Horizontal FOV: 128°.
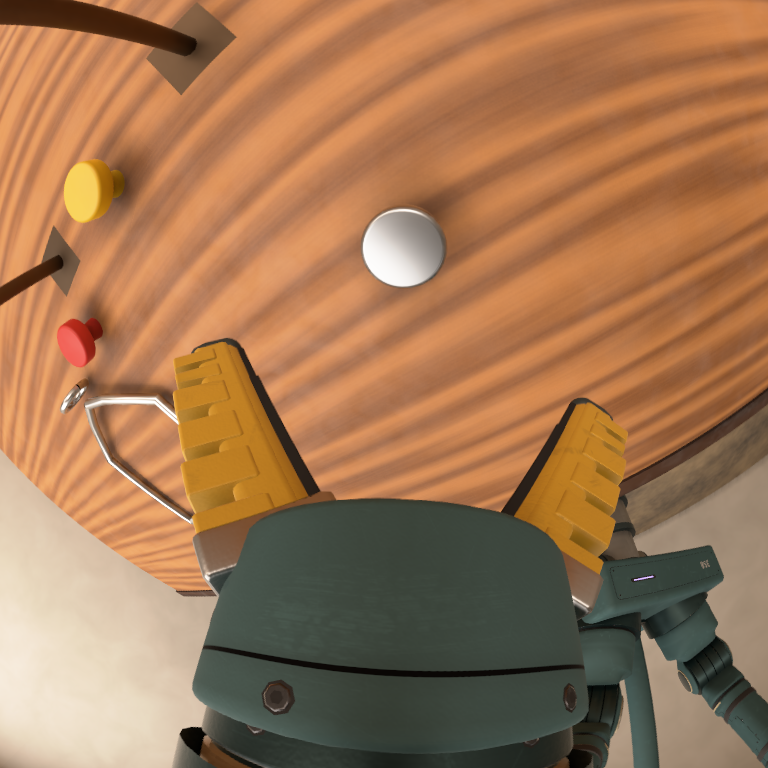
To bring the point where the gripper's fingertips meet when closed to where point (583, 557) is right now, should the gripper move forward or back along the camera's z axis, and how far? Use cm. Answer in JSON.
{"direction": "back", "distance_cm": 6.2}

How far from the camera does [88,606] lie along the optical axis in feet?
4.28

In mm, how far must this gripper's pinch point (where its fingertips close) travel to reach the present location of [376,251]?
143

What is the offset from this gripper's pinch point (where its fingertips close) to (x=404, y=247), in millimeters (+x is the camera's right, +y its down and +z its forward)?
(6, -99, 102)

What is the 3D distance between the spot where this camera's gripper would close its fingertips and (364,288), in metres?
0.20

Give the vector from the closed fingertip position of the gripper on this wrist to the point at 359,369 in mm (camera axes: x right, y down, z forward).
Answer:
(-32, -21, 223)

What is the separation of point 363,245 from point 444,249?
0.06 metres

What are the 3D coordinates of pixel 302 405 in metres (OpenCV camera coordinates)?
(-0.090, 0.024, 0.374)

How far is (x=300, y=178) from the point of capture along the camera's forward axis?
0.776 feet

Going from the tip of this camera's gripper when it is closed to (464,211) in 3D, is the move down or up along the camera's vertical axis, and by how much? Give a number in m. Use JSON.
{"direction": "up", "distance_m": 0.144}

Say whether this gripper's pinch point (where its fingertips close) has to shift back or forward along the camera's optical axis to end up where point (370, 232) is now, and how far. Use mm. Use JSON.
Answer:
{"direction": "forward", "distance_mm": 97}

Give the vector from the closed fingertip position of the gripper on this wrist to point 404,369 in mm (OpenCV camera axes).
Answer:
(12, -21, 219)

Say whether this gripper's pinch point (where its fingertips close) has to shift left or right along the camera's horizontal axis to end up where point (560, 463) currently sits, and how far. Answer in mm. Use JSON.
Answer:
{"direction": "right", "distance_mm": 38}

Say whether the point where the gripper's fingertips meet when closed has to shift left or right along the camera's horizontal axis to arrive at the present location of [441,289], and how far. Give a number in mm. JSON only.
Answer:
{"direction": "right", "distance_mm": 42}

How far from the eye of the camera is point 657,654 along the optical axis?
128.0 cm

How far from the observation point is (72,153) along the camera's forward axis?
0.20 meters

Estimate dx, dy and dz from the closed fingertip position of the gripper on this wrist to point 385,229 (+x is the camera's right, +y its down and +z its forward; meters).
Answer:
(-0.007, -0.110, 0.095)

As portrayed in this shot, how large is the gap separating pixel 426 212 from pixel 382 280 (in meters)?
0.06

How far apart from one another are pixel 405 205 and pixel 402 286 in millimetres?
58

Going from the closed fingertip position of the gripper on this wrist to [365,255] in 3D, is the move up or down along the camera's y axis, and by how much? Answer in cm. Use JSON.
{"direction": "up", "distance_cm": 9.5}
